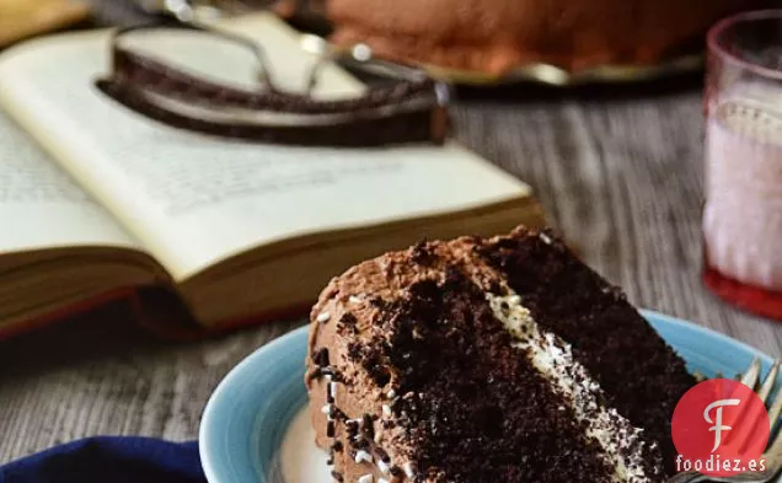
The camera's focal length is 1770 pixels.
> For this image, determine the depth of the eyeglasses. (Unit: cm)
about 68.0 cm
> Please, the length of the eyeglasses (cm)?
about 13.5 cm
